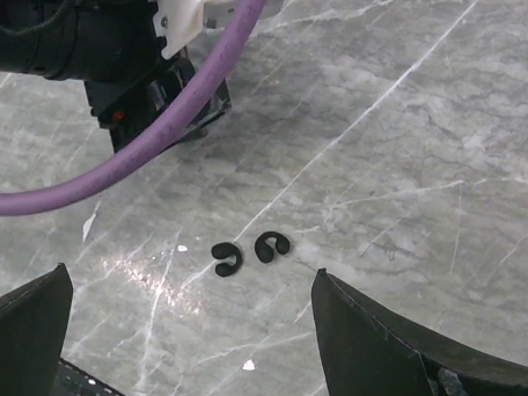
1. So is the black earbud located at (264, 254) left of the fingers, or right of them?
right
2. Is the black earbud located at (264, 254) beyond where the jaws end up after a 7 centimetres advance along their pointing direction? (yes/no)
yes
